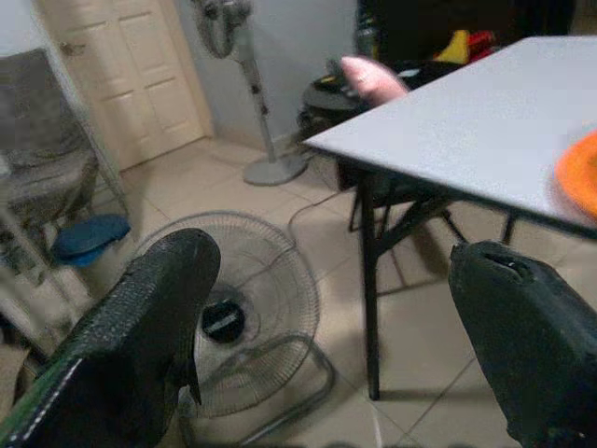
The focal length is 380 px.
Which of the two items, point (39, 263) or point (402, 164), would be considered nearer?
point (402, 164)

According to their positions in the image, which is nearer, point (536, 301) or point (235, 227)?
point (536, 301)

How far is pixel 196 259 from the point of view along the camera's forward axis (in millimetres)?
90

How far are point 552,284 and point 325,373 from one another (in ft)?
3.285

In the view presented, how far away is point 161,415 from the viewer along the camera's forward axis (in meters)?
0.067

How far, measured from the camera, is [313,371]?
3.300ft

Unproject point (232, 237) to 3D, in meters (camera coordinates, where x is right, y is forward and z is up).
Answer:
(-0.149, 0.833, -0.032)

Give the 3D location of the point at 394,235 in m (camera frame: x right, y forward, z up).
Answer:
(0.173, 0.708, -0.024)

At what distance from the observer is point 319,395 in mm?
943

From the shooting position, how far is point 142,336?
6.1 cm

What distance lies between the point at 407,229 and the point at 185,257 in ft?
2.180

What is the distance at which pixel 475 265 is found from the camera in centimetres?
8.6

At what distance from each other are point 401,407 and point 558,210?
2.358 ft

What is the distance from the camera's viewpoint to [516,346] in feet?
0.239

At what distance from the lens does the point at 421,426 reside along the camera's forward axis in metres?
0.858

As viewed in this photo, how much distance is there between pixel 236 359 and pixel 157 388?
0.782m

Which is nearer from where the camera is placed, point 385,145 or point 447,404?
point 385,145

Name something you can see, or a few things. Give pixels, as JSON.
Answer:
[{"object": "door", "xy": [140, 75]}]
